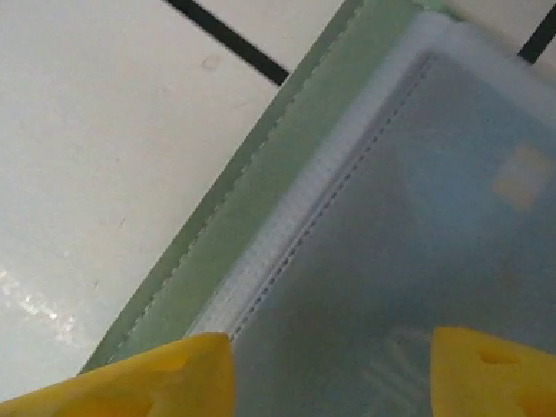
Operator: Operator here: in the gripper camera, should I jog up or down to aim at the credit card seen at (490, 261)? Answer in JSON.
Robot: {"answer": "up"}
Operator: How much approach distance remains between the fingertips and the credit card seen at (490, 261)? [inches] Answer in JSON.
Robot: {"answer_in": 0.5}
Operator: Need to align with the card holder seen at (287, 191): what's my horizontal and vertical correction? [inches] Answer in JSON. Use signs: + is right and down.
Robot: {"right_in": -0.3, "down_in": -0.7}
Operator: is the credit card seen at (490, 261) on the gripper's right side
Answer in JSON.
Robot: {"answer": true}
